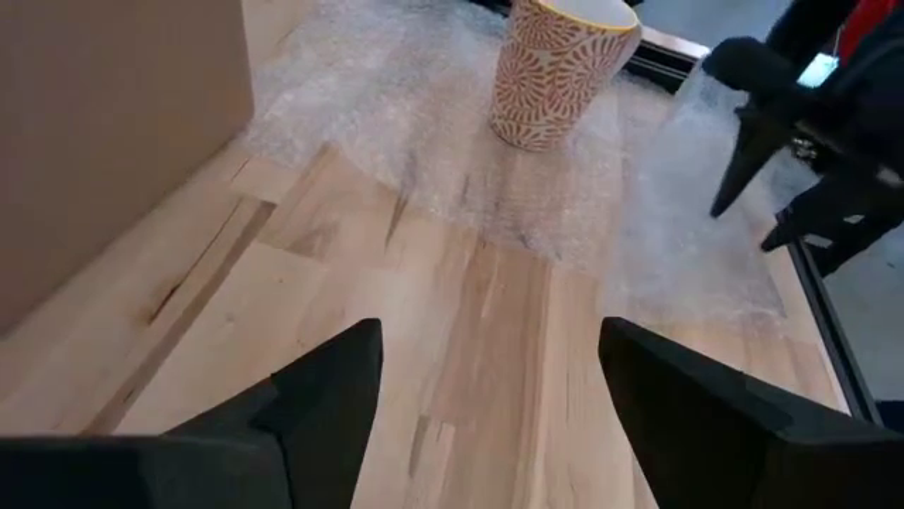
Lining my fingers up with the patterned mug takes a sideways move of 0.066 m right.
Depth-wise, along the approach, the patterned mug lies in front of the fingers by 0.234 m.
